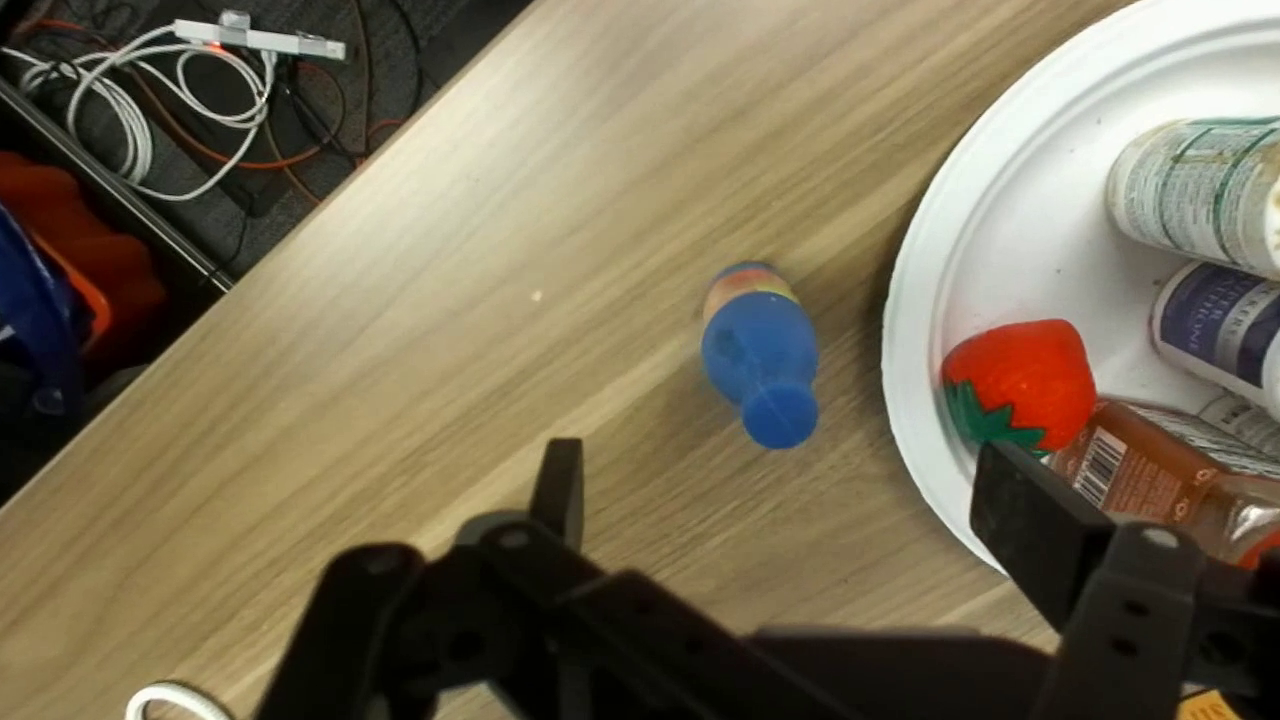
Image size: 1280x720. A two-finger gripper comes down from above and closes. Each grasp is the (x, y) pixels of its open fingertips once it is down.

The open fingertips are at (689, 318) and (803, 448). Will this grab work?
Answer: Yes

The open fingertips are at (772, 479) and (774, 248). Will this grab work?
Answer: Yes

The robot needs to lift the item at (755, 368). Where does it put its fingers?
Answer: [[649, 394], [877, 325]]

